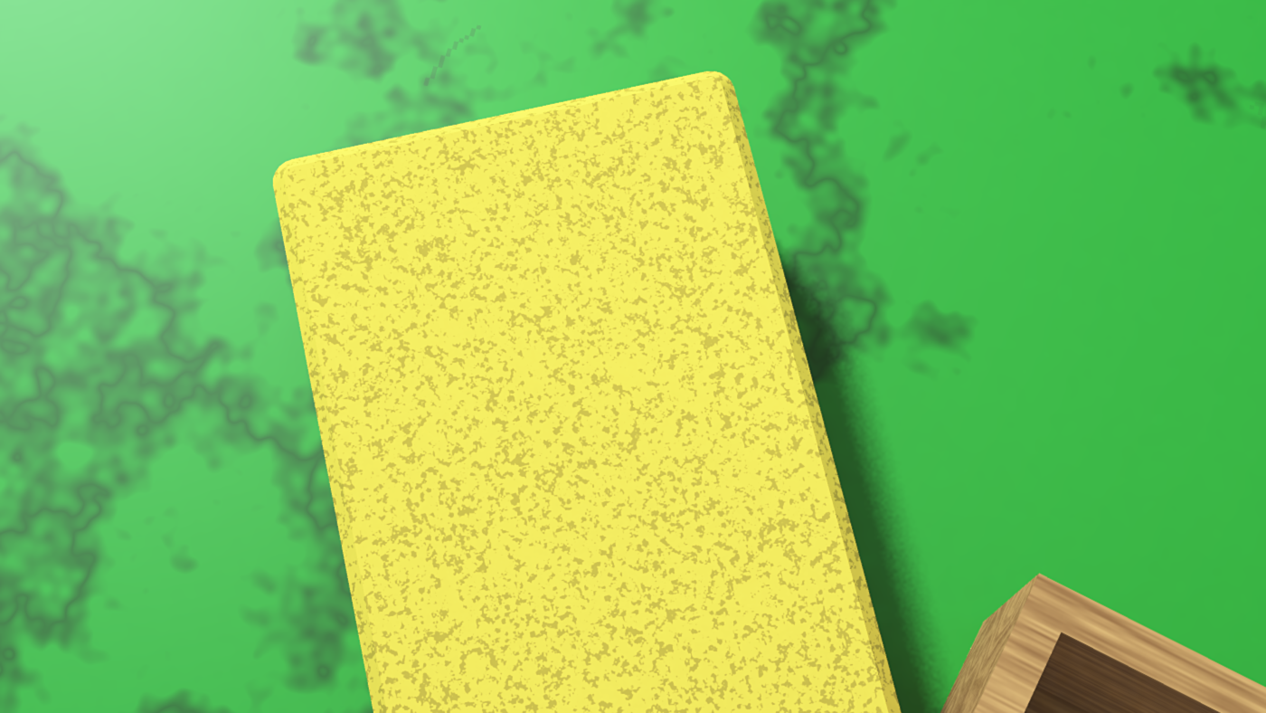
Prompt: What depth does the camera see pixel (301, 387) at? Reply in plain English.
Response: 31.4 centimeters or so.

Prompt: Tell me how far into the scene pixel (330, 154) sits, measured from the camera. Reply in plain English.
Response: It's roughly 28.5 centimeters from the lens.

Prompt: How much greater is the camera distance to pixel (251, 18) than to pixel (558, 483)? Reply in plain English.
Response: About 6.3 centimeters further away.

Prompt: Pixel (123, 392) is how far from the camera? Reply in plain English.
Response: 31.4 centimeters.

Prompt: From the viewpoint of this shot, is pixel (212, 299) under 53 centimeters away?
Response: Yep

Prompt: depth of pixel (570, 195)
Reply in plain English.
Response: That's 28.2 centimeters.

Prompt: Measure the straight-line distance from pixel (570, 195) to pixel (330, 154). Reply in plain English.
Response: Approximately 3.6 centimeters.

